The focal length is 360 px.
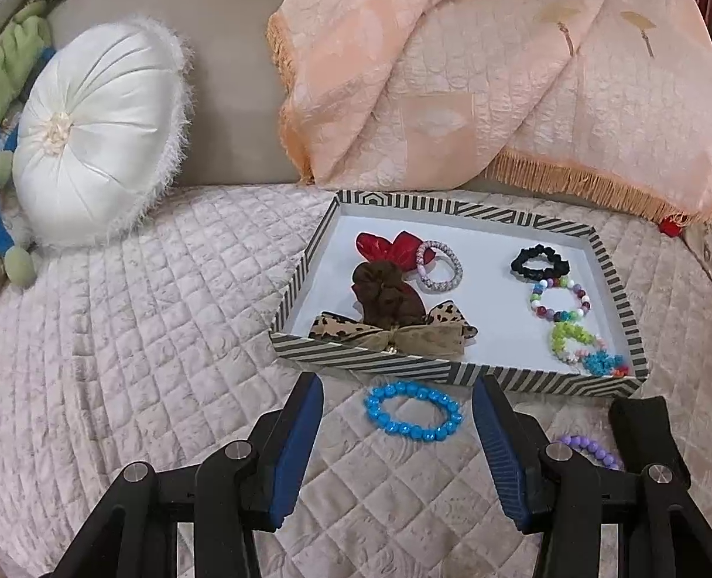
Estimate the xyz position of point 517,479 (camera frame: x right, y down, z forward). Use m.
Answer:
(0.035, 0.043, 0.066)

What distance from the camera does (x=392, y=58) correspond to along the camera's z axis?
1.324ft

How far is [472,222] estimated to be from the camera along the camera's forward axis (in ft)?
1.379

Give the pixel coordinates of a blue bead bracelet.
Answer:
[413,412]

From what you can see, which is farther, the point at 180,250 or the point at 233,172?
the point at 233,172

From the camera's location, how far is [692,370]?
0.258m

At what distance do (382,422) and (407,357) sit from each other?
0.171 ft

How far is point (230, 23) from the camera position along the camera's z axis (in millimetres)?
420

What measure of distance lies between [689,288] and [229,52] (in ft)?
2.543

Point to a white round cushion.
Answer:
(96, 131)

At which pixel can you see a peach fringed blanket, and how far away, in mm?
[489,72], 390 mm

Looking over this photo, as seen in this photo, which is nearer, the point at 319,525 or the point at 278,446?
the point at 278,446

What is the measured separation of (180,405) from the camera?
0.272m

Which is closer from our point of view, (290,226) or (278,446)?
(278,446)

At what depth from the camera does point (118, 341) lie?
32.4 centimetres

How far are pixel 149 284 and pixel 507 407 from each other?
1.375 feet

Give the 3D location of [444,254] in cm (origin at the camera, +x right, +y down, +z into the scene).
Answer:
(9.8, -3.9, 39.6)

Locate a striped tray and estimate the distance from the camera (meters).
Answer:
(448,370), 0.264 meters

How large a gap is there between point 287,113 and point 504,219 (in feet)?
1.020

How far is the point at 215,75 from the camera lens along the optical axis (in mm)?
469

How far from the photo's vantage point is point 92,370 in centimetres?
29.6
